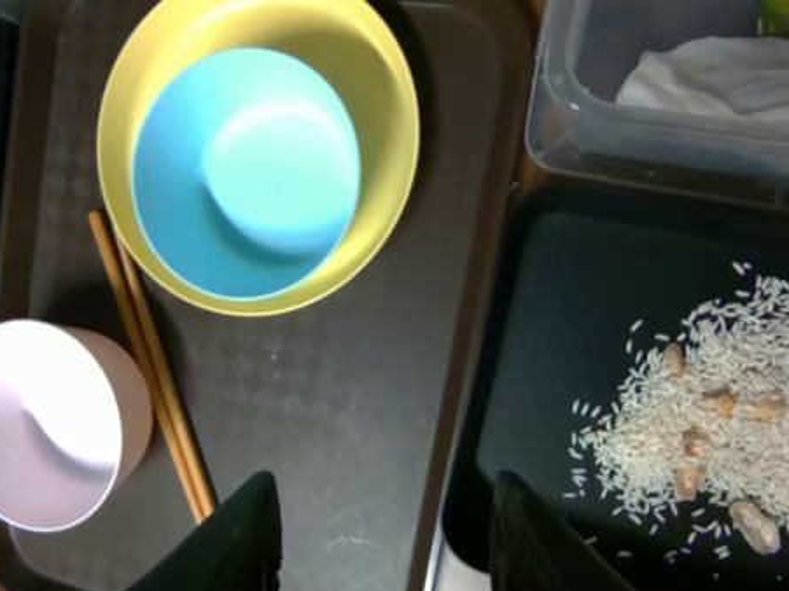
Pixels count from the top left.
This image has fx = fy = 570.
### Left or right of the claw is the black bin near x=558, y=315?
right

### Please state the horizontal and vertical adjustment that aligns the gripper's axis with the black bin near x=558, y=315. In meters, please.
right: 0.091 m and down: 0.050 m

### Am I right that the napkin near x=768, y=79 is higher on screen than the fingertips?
yes

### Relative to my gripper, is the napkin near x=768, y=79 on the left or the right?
right

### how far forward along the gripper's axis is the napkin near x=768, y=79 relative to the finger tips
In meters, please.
0.191 m

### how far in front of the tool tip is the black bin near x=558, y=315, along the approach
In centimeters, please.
19.1 cm

